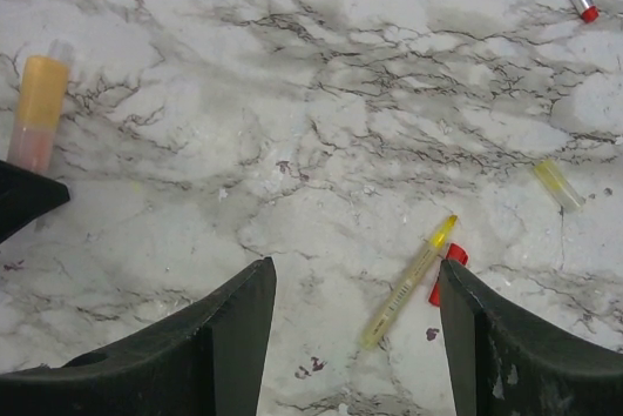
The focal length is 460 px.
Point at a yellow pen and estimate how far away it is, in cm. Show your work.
Position in the image: (418, 269)
Endpoints: (364, 346), (455, 217)
Size in pixels = sqrt((455 - 364)^2 + (346 - 217)^2) = 158 px
True size ≈ 10.5 cm
Depth = focal length * true size / size in pixels = 460 * 10.5 / 158 = 30.6 cm
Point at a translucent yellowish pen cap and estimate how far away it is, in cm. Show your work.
Position in the image: (548, 173)
Endpoints: (539, 162), (577, 209)
Size in pixels = sqrt((577 - 539)^2 + (209 - 162)^2) = 60 px
True size ≈ 4.1 cm
Depth = focal length * true size / size in pixels = 460 * 4.1 / 60 = 31.4 cm
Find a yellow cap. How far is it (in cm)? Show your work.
Position in the image: (45, 75)
Endpoints: (37, 126), (48, 57)
Size in pixels = sqrt((48 - 37)^2 + (126 - 57)^2) = 70 px
True size ≈ 4.5 cm
Depth = focal length * true size / size in pixels = 460 * 4.5 / 70 = 29.6 cm
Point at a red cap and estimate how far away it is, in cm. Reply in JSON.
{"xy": [589, 14], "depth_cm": 32.0}
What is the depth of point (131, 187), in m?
0.319
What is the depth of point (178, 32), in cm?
33.2
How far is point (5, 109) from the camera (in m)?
0.327
